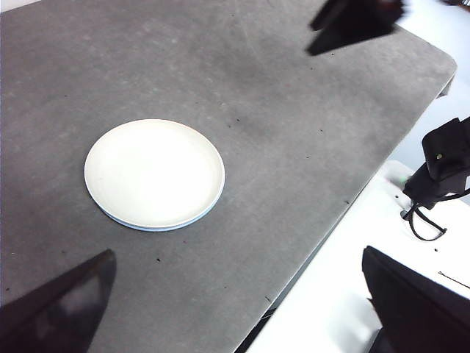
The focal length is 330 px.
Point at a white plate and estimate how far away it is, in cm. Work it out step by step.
Location: (153, 172)
Endpoints: (84, 175), (225, 175)
Span in pixels = 225 - 84 = 141 px
Actual span ≈ 21.0 cm
Depth = focal length · actual span / span in pixels = 330 · 21.0 / 141 = 49.1 cm
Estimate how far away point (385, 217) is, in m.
0.557
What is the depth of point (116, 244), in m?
0.461
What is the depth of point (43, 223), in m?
0.461
